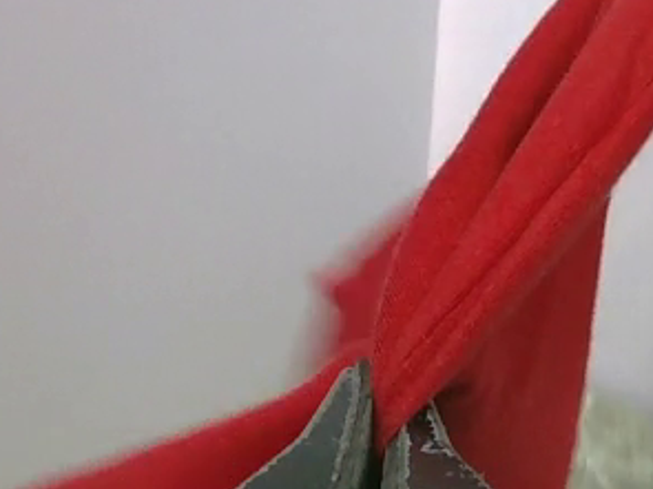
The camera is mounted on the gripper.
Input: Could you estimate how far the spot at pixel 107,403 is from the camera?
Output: 24 in.
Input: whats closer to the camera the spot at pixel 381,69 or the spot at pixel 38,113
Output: The spot at pixel 38,113.
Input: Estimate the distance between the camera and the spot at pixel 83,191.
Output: 21 in.
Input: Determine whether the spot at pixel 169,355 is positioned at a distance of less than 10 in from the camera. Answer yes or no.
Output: No.
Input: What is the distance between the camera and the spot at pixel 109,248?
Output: 22 in.
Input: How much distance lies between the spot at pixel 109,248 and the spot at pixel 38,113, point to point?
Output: 4 in.
